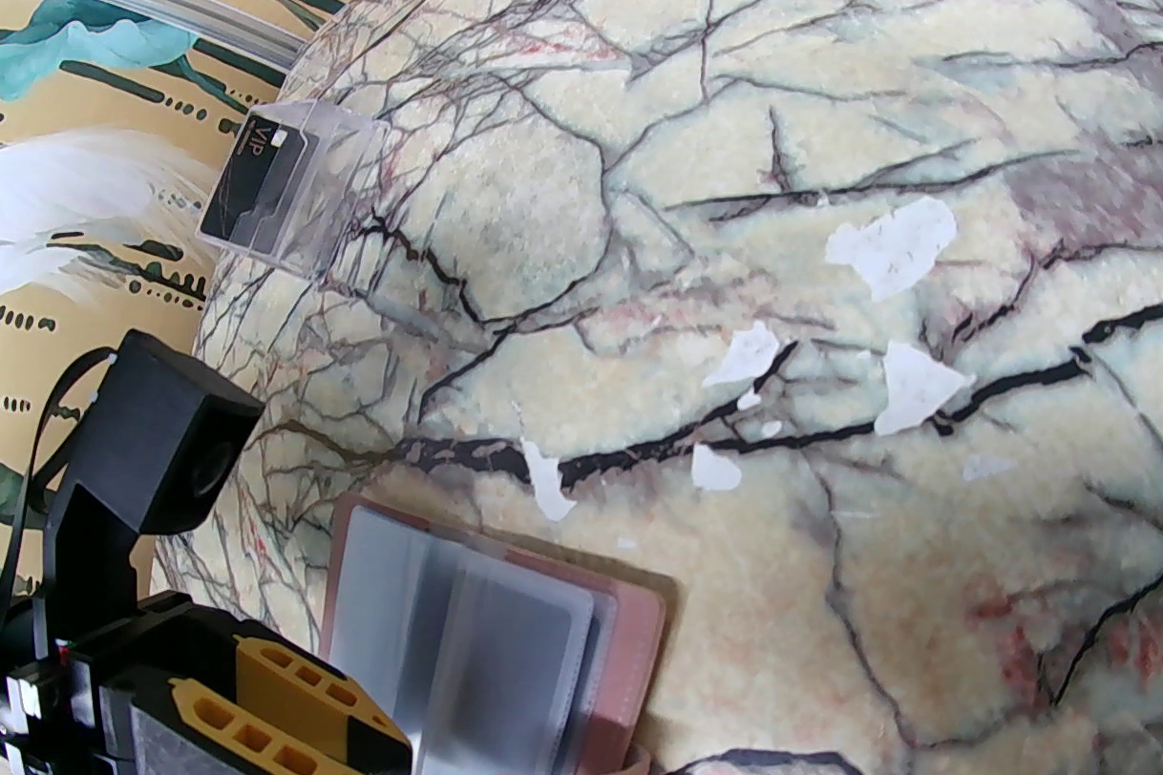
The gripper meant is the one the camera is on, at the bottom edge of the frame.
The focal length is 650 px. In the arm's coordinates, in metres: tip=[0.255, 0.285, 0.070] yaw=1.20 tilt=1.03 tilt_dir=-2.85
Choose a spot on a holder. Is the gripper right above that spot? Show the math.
Holder: pixel (636, 649)
Where the gripper would land: (727, 703)
Error right in the image ≈ -0.023 m
Error up in the image ≈ 0.014 m
Image right, in the arm's axes = (cos(yaw), sin(yaw)) = (cos(1.20), sin(1.20)) = (0.362, 0.932)
Image up, in the arm's axes = (-sin(yaw), cos(yaw)) = (-0.932, 0.362)
Move = error right * image right + error up * image up = -0.023 * (0.362, 0.932) + 0.014 * (-0.932, 0.362) = (-0.021, -0.016) m
Target = tip + move = (0.255, 0.285) + (-0.021, -0.016) = (0.234, 0.269) m
Length of the move = sqrt((-0.021)^2 + (-0.016)^2) = 0.026 m
Lined up (within 0.02 m)? 0.026 >= 0.02, so no
